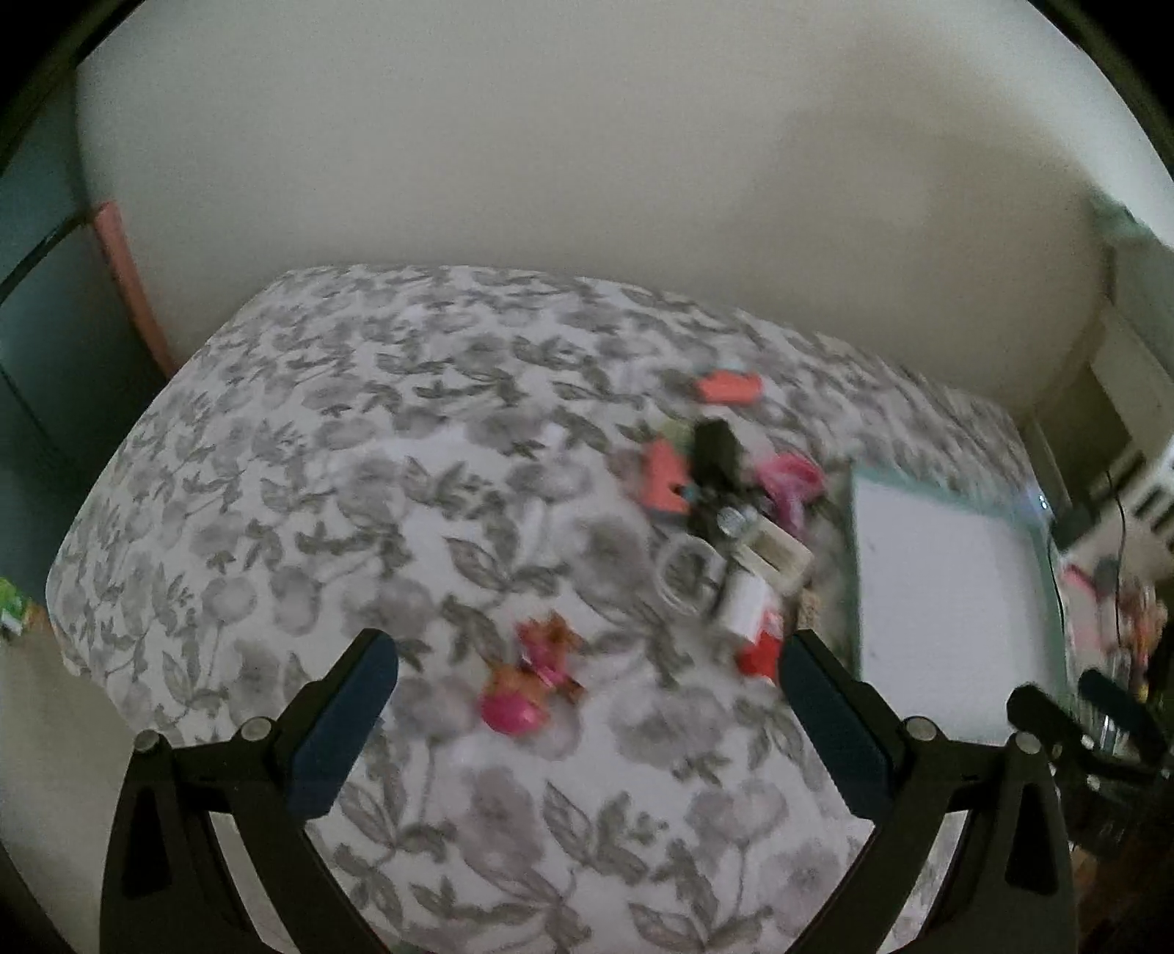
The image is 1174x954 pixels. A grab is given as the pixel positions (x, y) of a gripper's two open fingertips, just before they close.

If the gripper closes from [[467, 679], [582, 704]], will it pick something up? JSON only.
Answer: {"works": true}

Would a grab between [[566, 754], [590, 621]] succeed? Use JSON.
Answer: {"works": false, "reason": "slips"}

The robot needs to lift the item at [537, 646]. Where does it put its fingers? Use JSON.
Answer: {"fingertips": [[470, 659], [602, 692]]}

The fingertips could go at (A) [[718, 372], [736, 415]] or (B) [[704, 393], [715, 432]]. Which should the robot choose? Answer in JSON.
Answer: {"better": "A", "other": "finger_hits_object"}

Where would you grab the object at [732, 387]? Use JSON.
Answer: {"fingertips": [[685, 390], [765, 395]]}

